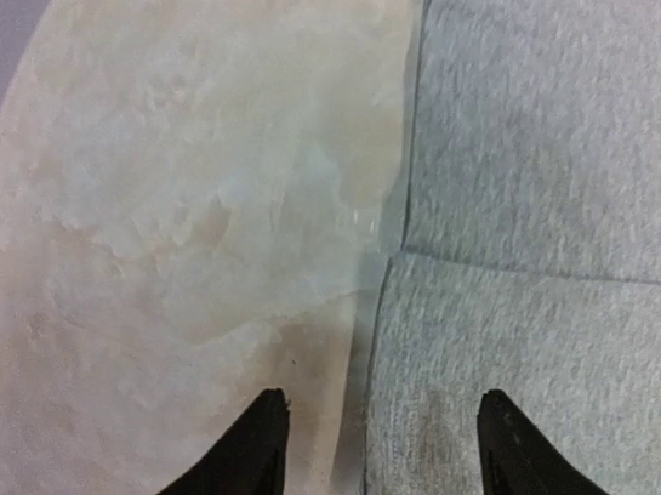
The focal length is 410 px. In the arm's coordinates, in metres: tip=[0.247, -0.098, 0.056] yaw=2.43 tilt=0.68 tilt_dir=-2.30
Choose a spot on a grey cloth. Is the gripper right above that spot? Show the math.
Grey cloth: at (644, 380)
Where the gripper would land: (380, 374)
Offset right in the image ≈ 0.117 m
Offset up in the image ≈ -0.013 m
Image right, in the arm's axes = (cos(yaw), sin(yaw)) = (cos(2.43), sin(2.43)) = (-0.757, 0.653)
Image up, in the arm's axes = (-sin(yaw), cos(yaw)) = (-0.653, -0.757)
Move = offset right × image right + offset up × image up = 0.117 × (-0.757, 0.653) + (-0.013) × (-0.653, -0.757) = (-0.080, 0.086) m
Target = tip + move = (0.247, -0.098) + (-0.080, 0.086) = (0.167, -0.012) m
Distance to move = √((-0.080)² + 0.086²) = 0.117 m
Lined up (within 0.02 m)? 0.117 ≥ 0.02, so no
